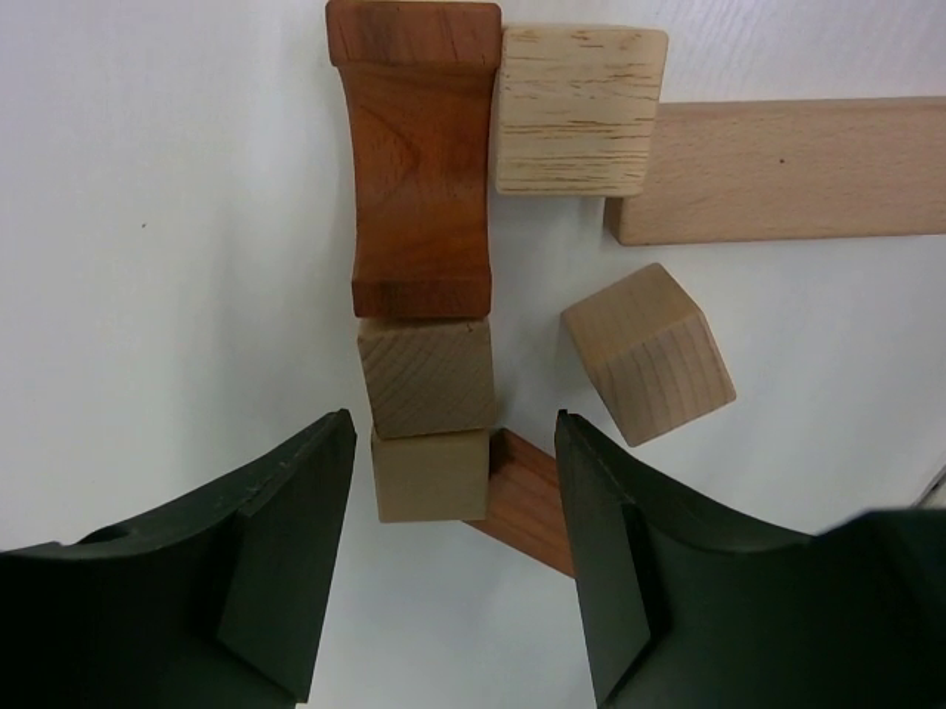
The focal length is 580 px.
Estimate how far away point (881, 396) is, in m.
0.18
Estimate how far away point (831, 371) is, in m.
0.18
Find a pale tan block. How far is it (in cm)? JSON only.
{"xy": [648, 353], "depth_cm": 13.5}
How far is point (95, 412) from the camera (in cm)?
16.8
